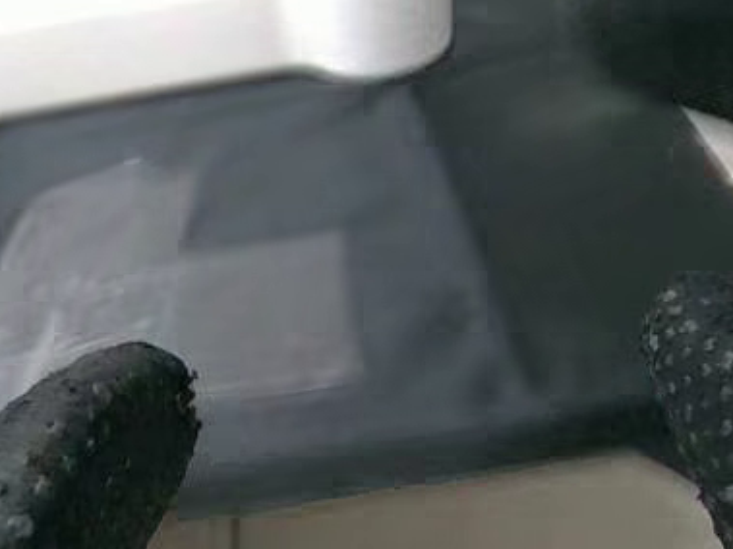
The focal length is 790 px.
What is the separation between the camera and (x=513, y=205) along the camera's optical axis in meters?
0.26

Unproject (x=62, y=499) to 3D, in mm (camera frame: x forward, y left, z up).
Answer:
(69, 27, -20)

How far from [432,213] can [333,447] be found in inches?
3.70

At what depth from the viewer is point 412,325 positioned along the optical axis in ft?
0.75

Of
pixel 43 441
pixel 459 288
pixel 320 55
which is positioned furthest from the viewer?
pixel 320 55

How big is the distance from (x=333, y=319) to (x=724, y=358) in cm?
15.7

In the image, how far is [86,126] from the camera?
1.075 ft

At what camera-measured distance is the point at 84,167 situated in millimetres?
306

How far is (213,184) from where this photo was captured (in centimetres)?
28.7

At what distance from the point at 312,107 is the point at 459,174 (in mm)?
77

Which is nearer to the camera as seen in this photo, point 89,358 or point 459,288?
point 89,358

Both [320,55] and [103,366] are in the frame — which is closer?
[103,366]

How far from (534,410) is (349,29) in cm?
18.0

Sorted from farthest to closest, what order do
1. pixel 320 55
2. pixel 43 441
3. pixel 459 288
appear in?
1. pixel 320 55
2. pixel 459 288
3. pixel 43 441

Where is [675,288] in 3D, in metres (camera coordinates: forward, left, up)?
(0.101, -0.040, -0.002)

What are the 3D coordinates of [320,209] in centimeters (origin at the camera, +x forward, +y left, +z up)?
(26.9, 1.6, 2.2)

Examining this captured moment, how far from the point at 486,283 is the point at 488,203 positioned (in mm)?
37

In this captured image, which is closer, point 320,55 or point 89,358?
point 89,358

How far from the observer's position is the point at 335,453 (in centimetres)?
19.9

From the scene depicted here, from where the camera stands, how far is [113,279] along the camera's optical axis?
10.04 inches

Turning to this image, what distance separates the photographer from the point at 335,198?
273 mm

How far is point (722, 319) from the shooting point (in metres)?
0.09
